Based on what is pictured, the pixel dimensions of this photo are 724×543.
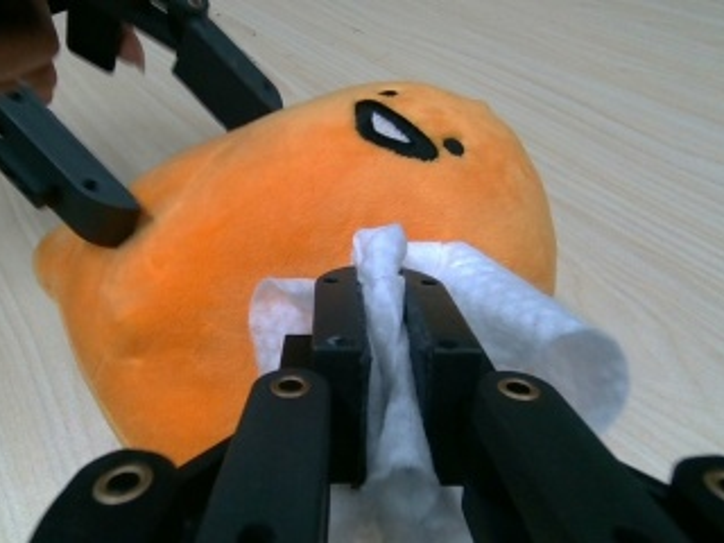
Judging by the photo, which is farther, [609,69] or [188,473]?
[609,69]

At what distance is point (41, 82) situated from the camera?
160 millimetres

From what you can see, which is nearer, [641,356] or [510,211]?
[510,211]

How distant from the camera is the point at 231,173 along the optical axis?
0.391 feet

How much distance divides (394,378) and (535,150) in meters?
0.223

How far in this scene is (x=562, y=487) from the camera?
0.166ft

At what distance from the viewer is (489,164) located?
4.57 inches

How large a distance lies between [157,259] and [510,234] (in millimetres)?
86

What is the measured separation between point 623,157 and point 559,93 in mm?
64

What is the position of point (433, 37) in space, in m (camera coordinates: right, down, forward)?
(0.051, -0.169, 0.357)

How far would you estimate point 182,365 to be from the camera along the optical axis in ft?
0.321

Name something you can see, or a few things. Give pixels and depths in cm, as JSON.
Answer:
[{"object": "plush", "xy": [299, 213], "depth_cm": 10.2}]

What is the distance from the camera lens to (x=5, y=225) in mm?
241

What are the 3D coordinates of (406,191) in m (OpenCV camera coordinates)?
(0.009, -0.017, 0.103)

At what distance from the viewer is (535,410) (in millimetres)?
64

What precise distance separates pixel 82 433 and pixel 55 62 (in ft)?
1.011

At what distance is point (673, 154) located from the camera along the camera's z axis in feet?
0.876

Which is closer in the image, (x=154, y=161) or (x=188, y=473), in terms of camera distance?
(x=188, y=473)
